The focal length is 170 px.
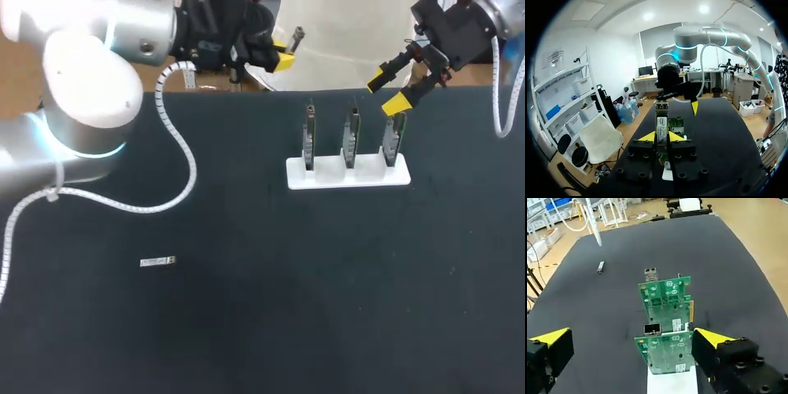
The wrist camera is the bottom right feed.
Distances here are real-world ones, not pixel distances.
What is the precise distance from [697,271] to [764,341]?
0.24 metres

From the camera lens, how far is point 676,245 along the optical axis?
1.718ft

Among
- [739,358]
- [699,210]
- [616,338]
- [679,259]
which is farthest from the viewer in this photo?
[699,210]

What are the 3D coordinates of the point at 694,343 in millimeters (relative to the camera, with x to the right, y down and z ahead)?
(26, 33, 108)

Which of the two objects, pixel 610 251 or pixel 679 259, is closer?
pixel 679 259

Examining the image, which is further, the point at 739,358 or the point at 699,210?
the point at 699,210

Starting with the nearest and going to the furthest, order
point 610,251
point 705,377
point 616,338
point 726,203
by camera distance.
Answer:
point 705,377 < point 616,338 < point 610,251 < point 726,203

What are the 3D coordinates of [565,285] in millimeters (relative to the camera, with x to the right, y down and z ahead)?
(-290, -26, 473)

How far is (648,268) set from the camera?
466mm

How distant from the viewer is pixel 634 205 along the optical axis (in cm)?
312.3

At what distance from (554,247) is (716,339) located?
11.383ft

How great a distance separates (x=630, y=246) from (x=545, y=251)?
295.5cm

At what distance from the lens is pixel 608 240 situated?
2.099 feet

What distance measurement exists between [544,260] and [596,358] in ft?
9.47

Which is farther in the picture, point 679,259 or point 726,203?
point 726,203

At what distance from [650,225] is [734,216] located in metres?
2.27

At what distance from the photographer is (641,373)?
10.55 inches

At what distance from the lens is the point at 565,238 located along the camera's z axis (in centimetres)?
285.8

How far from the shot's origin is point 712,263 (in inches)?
17.26

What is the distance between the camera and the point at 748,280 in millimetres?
369

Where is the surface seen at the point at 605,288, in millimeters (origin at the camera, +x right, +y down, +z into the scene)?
(-142, -20, 437)

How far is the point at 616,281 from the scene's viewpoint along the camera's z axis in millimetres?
448

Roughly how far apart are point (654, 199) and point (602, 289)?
11.171 ft
